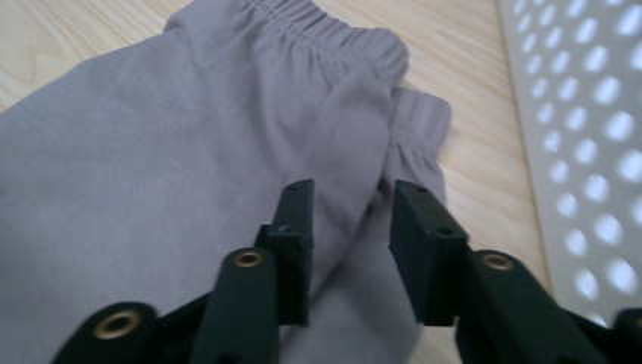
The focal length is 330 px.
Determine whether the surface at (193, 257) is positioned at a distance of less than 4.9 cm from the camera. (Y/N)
N.
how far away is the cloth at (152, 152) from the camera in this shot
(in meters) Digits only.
0.148
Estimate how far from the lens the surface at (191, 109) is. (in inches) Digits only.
6.4
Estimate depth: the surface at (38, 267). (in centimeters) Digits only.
10.4
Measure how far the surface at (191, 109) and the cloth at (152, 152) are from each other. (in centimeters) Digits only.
2.9
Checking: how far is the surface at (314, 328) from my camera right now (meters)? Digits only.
0.102
